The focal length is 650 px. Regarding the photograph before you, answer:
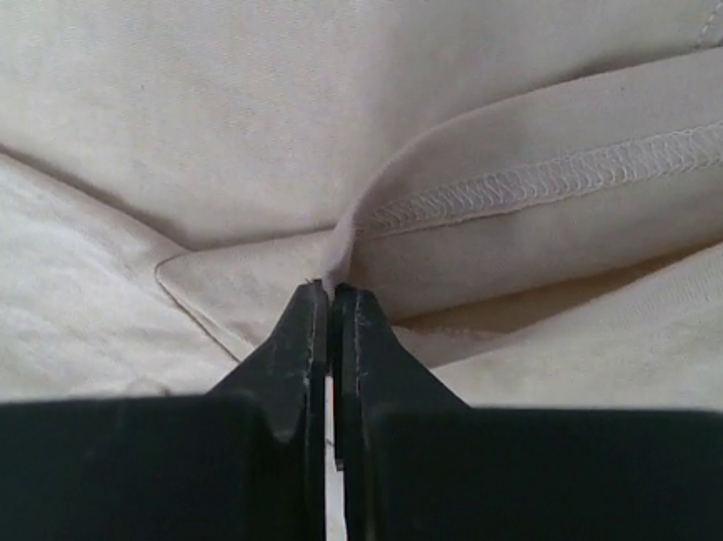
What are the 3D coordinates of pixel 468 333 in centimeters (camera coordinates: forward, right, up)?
(16.3, 2.6, -1.5)

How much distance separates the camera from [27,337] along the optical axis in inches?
8.47

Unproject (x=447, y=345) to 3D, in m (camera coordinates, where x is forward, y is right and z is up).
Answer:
(0.162, 0.021, -0.018)

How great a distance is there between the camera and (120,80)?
0.543ft

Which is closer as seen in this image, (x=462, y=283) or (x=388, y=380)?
(x=388, y=380)

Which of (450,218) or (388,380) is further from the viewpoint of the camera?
(450,218)

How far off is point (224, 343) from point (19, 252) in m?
0.074

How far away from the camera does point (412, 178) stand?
149 mm

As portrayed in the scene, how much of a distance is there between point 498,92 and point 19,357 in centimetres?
17.8

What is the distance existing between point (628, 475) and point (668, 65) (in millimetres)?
119

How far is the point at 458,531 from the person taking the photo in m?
0.031

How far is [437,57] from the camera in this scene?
142 mm

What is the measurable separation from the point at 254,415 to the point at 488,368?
13.6 centimetres

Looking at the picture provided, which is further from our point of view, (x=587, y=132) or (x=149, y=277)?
(x=149, y=277)

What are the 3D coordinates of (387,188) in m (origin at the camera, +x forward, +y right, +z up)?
(0.150, 0.006, 0.019)

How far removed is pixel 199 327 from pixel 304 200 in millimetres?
51

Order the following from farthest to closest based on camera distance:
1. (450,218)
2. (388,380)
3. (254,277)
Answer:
(254,277) > (450,218) > (388,380)

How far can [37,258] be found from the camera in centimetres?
19.8

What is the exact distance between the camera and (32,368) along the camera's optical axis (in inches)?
8.58

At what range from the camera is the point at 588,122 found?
0.136m

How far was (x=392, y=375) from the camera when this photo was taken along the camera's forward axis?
90mm

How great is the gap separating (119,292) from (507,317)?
0.370 ft

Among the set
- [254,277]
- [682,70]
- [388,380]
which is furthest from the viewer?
[254,277]
